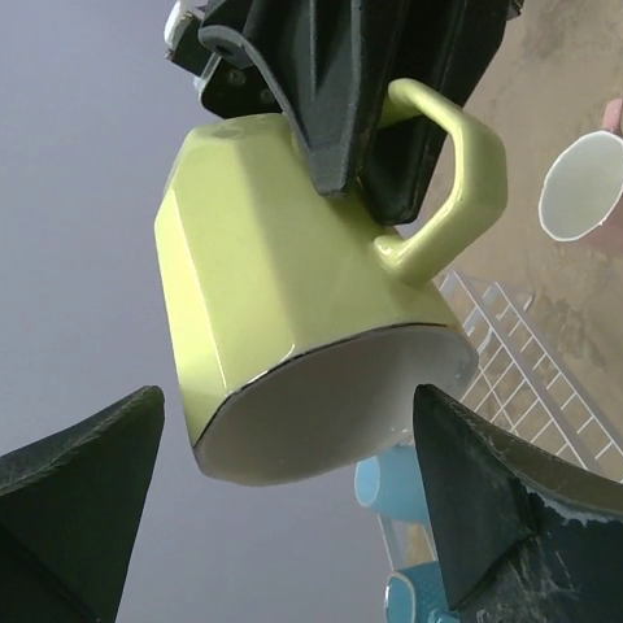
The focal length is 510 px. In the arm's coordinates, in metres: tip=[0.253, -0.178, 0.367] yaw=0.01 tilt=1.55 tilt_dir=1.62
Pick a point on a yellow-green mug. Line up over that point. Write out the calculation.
Yellow-green mug: at (310, 317)
Spot straight below the gripper: (379, 417)
Offset right in the image: about 0.042 m (measured parallel to the ground, though from here the point appears left of the landing spot)
Offset up in the image: about -0.003 m
Image right, in the arm's axes = (cos(yaw), sin(yaw)) = (cos(0.01), sin(0.01)) = (1.000, 0.010)
Image up, in the arm's axes = (-sin(yaw), cos(yaw)) = (-0.010, 1.000)
Move = offset right * image right + offset up * image up = 0.042 * (1.000, 0.010) + (-0.003) * (-0.010, 1.000) = (0.042, -0.003) m
Target = tip + move = (0.253, -0.178) + (0.042, -0.003) = (0.295, -0.181) m
Length of the move = sqrt(0.042^2 + (-0.003)^2) = 0.042 m
Already lined up (within 0.02 m)? 0.042 >= 0.02, so no
